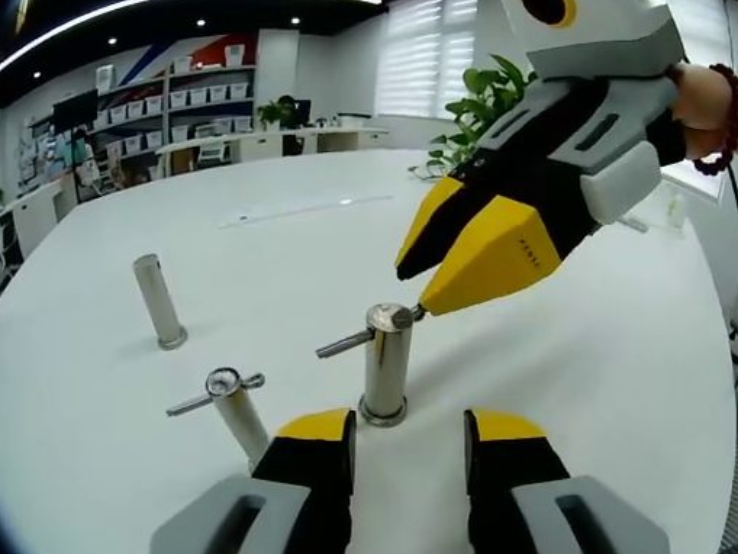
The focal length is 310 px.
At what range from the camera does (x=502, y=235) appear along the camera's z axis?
0.281 ft

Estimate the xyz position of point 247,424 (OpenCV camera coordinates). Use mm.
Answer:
(-46, 54, 97)

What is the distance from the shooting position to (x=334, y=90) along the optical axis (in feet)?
15.509

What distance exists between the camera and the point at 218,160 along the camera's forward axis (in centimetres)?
373.7

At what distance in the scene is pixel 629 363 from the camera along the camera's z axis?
16.9cm

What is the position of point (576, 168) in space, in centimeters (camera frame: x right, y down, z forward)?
(6.3, -3.4, 7.5)

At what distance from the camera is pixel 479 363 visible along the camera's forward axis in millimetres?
185

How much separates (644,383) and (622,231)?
0.512 meters

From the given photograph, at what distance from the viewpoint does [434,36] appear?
2.703 meters

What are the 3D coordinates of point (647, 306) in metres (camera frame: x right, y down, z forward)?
(0.309, 0.034, 0.236)

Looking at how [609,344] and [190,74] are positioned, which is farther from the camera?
[190,74]

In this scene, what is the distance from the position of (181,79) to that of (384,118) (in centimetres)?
334.6

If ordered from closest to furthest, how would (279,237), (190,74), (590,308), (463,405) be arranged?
(463,405), (590,308), (279,237), (190,74)

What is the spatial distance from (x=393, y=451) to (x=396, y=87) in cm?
421.2

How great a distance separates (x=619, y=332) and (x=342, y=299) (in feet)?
0.816

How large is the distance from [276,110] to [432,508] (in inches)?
135.46

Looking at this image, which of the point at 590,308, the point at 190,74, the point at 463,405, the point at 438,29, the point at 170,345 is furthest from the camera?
the point at 190,74

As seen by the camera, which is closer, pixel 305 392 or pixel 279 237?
pixel 305 392

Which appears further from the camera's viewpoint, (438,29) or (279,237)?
(438,29)

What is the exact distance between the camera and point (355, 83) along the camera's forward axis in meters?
4.162

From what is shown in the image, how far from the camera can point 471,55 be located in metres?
2.374

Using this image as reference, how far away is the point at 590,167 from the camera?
71 mm

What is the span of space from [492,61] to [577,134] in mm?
3092
